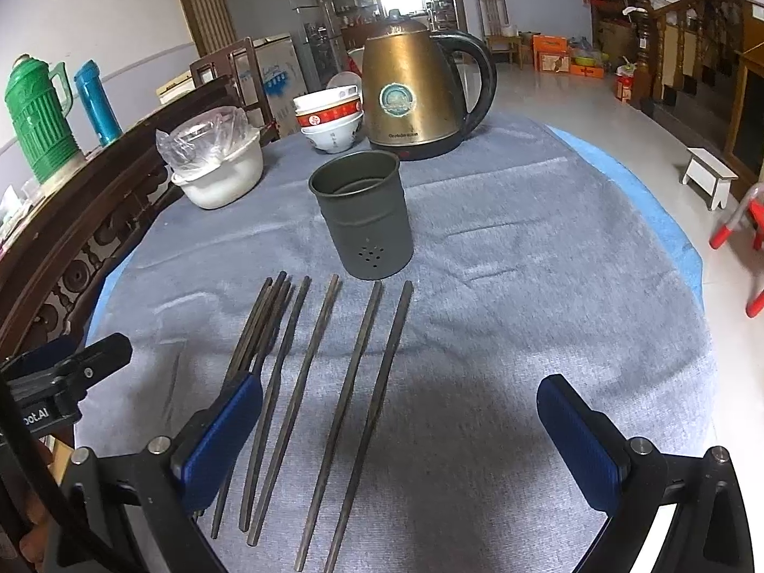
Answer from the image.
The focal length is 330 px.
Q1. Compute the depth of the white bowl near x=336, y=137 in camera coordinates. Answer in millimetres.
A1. 516 mm

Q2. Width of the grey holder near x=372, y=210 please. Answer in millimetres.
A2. 71 mm

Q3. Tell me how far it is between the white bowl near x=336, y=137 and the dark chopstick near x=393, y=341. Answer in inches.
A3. 15.5 in

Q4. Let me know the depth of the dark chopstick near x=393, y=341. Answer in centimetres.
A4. 26.5 cm

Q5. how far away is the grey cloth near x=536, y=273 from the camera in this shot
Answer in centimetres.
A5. 28.6 cm

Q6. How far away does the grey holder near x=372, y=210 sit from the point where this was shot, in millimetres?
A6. 261 mm

